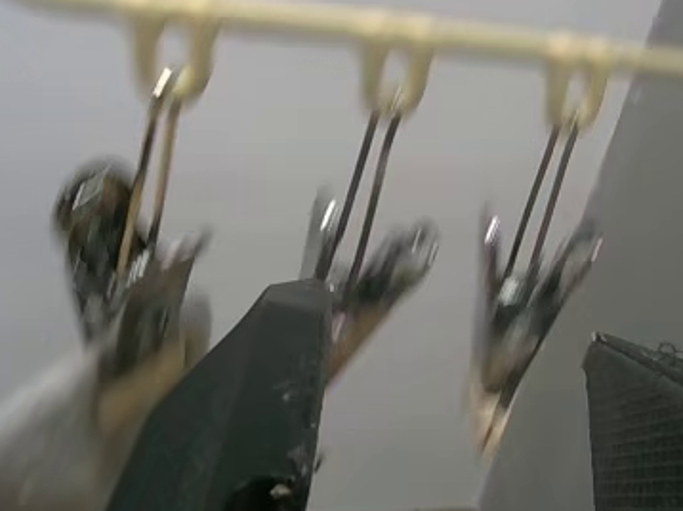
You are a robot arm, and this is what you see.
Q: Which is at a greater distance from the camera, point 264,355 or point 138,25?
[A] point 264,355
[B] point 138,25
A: B
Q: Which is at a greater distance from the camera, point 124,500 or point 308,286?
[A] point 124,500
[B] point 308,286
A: B
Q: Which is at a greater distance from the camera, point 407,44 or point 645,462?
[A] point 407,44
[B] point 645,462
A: A
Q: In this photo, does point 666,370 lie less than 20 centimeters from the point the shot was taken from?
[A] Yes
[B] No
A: A
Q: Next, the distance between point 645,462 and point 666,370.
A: 1.1 centimeters
